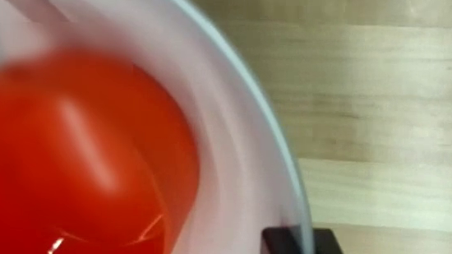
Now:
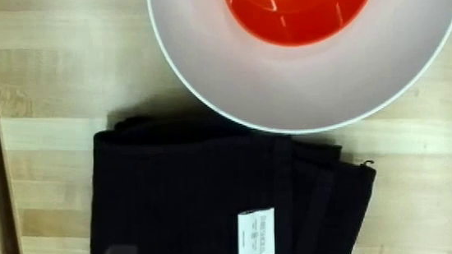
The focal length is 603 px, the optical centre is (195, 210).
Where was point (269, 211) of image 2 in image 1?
out of view
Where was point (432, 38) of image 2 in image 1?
out of view
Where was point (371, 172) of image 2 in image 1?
out of view
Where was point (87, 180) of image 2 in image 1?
out of view
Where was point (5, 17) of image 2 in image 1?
out of view
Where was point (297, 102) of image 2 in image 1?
out of view
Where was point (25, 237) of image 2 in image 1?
out of view
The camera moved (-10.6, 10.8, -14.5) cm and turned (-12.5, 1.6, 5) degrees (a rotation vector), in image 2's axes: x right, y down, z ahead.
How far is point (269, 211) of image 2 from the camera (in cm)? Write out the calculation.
Match in image 1: out of view, so can't triangulate
Estimated depth ≈ 43.8 cm
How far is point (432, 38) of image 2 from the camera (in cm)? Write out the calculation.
Match in image 1: out of view, so can't triangulate
Estimated depth ≈ 35.1 cm
